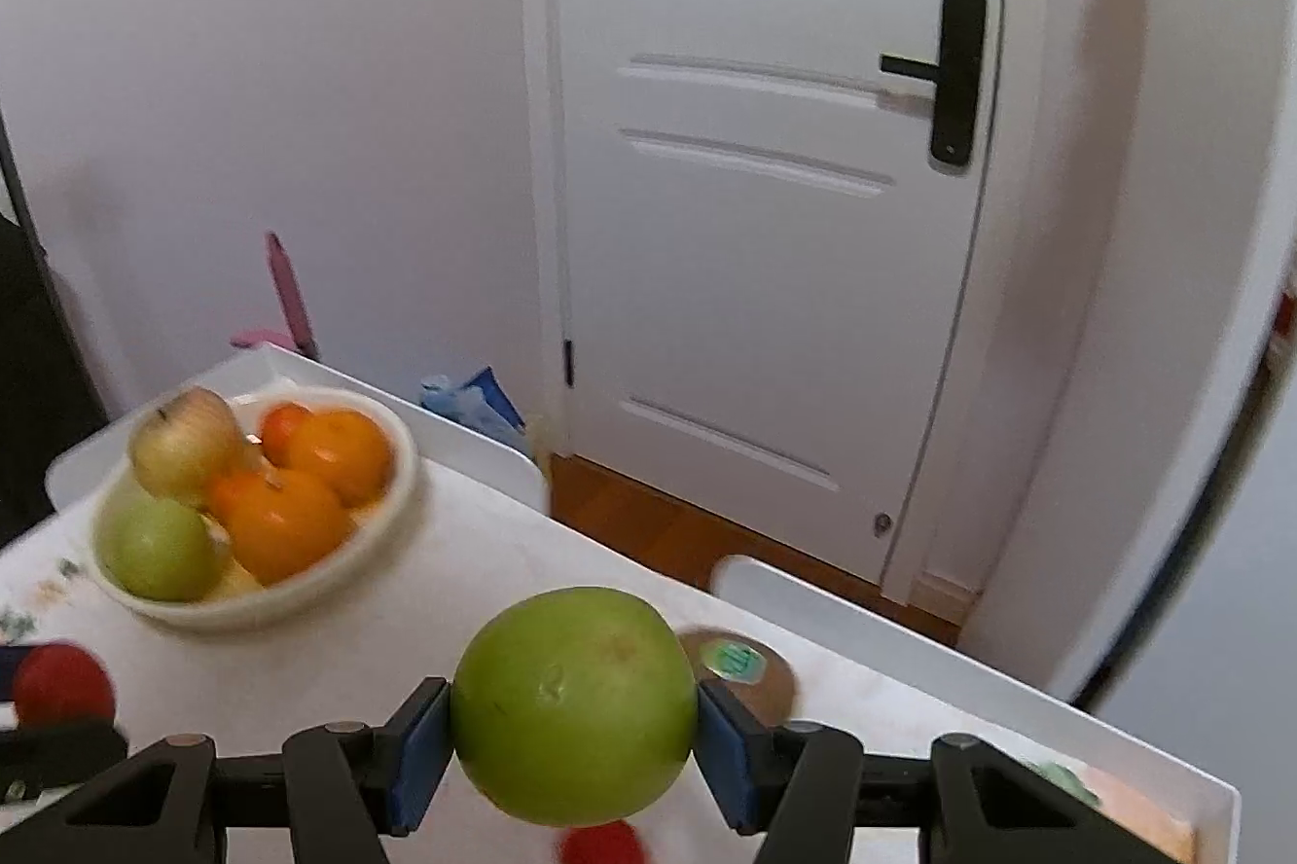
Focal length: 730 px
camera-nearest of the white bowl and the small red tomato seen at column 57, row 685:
the small red tomato
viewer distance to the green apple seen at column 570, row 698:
5 inches
